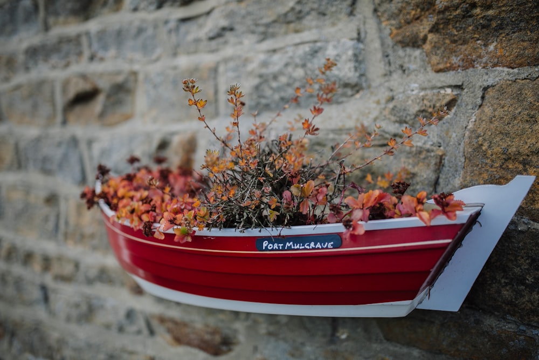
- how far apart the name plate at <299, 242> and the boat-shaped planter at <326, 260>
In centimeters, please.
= 3.7
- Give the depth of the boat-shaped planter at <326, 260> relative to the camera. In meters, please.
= 0.489
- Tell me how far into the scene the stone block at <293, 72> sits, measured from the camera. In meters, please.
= 0.689
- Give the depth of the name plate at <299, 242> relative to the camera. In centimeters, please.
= 49.4
